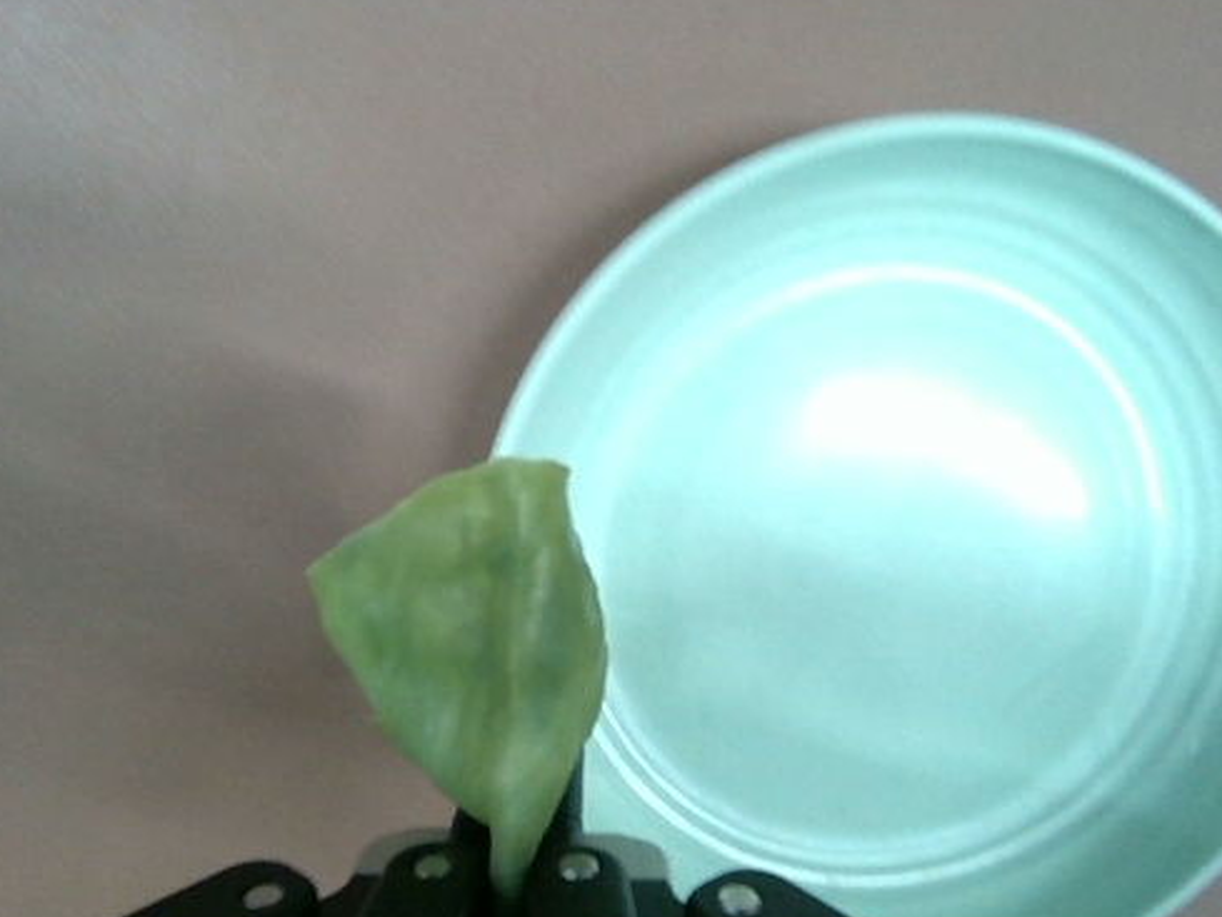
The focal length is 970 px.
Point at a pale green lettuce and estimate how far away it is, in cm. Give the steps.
Location: (463, 620)
Endpoints: (390, 735), (598, 610)
Span in the image = √((598 - 390)² + (735 - 610)²) = 243 px
Physical span ≈ 3.4 cm
Depth = focal length × physical span / span in the image = 970 × 3.4 / 243 = 13.6 cm
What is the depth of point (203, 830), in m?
0.229
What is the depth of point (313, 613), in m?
0.224
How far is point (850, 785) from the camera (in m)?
0.231
